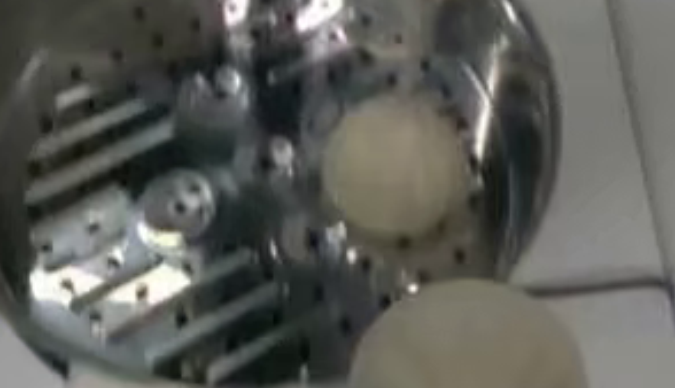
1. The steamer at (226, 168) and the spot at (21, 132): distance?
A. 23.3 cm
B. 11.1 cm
B.
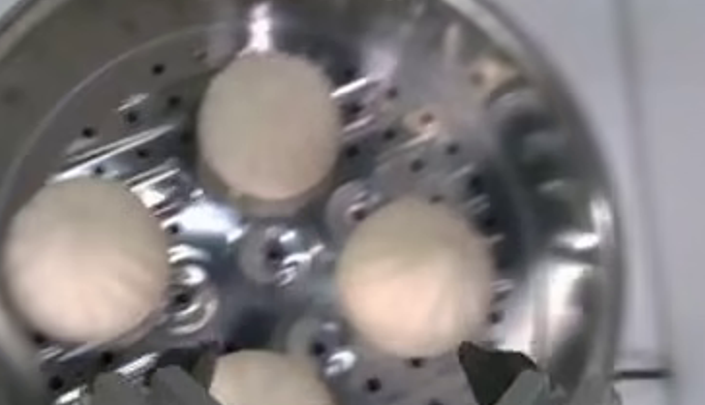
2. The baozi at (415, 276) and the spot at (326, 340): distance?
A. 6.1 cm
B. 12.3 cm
A.
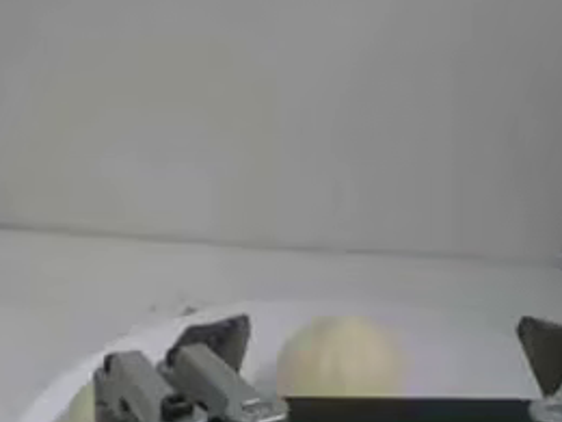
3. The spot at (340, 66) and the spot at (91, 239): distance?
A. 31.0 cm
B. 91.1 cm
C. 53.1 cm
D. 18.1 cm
A.
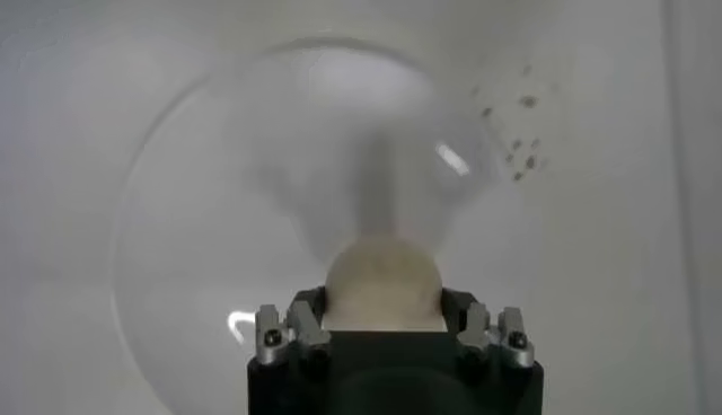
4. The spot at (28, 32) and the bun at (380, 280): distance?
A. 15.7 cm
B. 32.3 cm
B.
